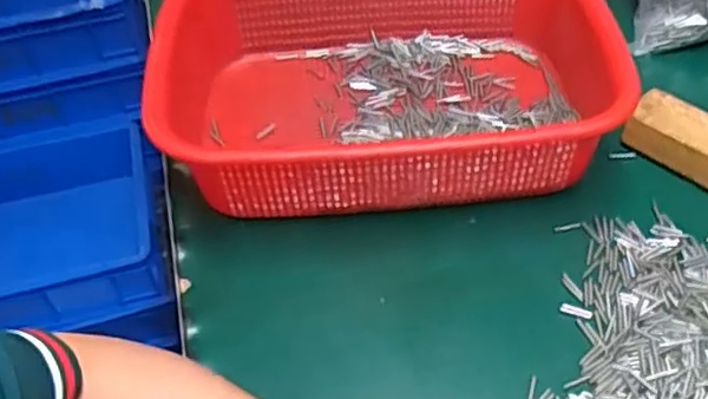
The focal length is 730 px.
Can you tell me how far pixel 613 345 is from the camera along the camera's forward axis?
0.379 m

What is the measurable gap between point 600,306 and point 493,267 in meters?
0.063

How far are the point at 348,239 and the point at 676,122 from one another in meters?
0.225

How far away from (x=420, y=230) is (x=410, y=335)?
0.237 feet

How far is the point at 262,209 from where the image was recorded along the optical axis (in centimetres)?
45.1

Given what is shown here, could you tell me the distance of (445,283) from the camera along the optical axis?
0.414 metres

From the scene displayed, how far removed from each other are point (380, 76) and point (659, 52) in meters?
0.222

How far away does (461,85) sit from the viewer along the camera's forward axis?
0.526 meters

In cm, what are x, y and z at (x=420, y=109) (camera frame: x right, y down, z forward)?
(4.8, -6.2, 51.1)

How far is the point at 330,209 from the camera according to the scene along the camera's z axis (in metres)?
0.449

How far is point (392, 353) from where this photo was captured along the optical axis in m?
0.394

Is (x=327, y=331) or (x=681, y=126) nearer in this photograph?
(x=327, y=331)

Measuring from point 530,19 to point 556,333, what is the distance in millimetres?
262

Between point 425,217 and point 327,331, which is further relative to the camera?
point 425,217

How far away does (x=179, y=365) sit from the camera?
33.5 centimetres

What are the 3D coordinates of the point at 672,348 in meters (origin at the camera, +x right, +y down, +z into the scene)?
(0.169, 0.079, 0.372)

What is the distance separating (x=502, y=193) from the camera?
450 mm

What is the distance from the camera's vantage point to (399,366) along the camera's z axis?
38.8 centimetres

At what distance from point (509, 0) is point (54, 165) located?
92.2cm

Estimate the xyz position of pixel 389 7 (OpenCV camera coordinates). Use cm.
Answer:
(2.9, -14.2, 55.2)
